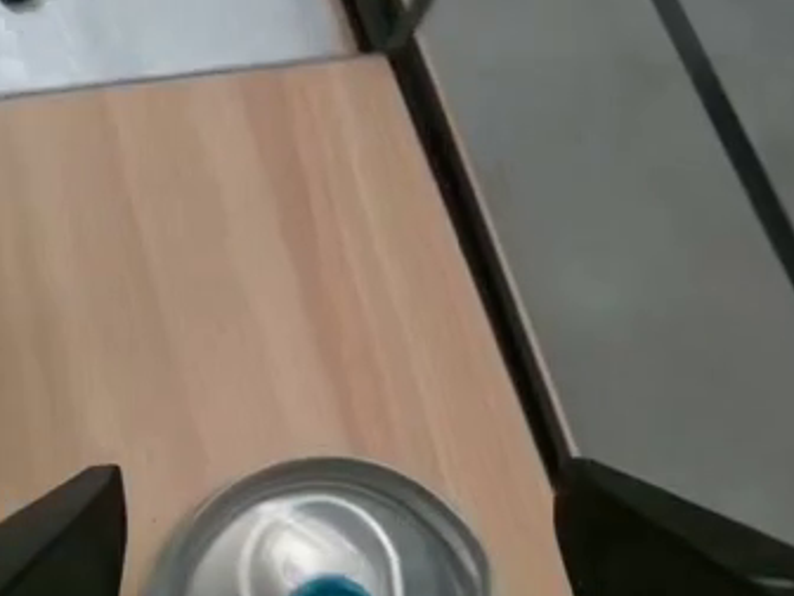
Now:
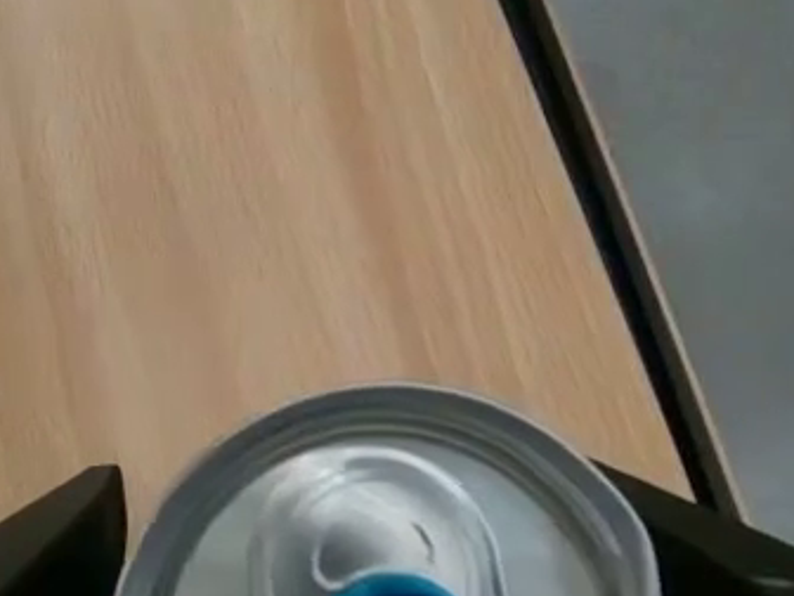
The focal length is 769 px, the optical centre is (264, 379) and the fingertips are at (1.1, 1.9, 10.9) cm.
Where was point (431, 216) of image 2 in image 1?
[366, 319]
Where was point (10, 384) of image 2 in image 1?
[11, 461]
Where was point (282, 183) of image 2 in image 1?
[245, 291]
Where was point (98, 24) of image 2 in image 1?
[95, 153]
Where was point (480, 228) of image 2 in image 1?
[405, 329]
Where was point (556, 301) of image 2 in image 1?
[464, 389]
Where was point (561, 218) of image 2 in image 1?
[469, 322]
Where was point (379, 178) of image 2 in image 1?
[325, 288]
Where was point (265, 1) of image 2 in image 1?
[234, 140]
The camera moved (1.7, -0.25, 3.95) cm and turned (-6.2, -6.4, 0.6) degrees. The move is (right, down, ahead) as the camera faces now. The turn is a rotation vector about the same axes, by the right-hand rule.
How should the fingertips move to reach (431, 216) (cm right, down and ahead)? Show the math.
Match in image 1: (366, 319)
Lens distortion: small
With the camera's turn undone = (366, 319) rotated by (6.2, 6.4, -0.6) degrees = (456, 230)
Disparity in x = 456 - 431 = 25 px
Pixels from centre = 456 - 264 = 192 px
Depth = (focal length · move right - pixels from centre · move ahead) / disparity = (769 · 1.7 - 192 · 3.95) / 25 = (1307.3 - 758.4) / 25 = 548.9 / 25 = 22.0 cm
Right of the camera = (x - centre x) · depth / focal length = (431 - 264) · 22.0 / 769 = 4.8 cm
Down from the camera = (y - centre y) · depth / focal length = (216 - 379) · 22.0 / 769 = -4.7 cm
Offset = (right, down, depth) - fingertips = (4.8, -4.7, 22.0) - (1.1, 1.9, 10.9) = (3.7, -6.6, 11.1) cm
Is that point where the fingertips would close? no
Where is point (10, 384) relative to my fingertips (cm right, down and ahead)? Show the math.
Match in image 1: (11, 461)
Lens distortion: small
With the camera's turn undone = (11, 461) rotated by (6.2, 6.4, -0.6) degrees = (105, 378)
Disparity in x = 105 - 10 = 95 px
Pixels from centre = 105 - 264 = -159 px
Depth = (focal length · move right - pixels from centre · move ahead) / disparity = (769 · 1.7 - (-159) · 3.95) / 95 = (1307.3 - (-628.05)) / 95 = 1935.35 / 95 = 20.4 cm
Right of the camera = (x - centre x) · depth / focal length = (10 - 264) · 20.4 / 769 = -6.7 cm
Down from the camera = (y - centre y) · depth / focal length = (384 - 379) · 20.4 / 769 = 0.1 cm
Offset = (right, down, depth) - fingertips = (-6.7, 0.1, 20.4) - (1.1, 1.9, 10.9) = (-7.8, -1.8, 9.5) cm
Is that point where the fingertips would close? no
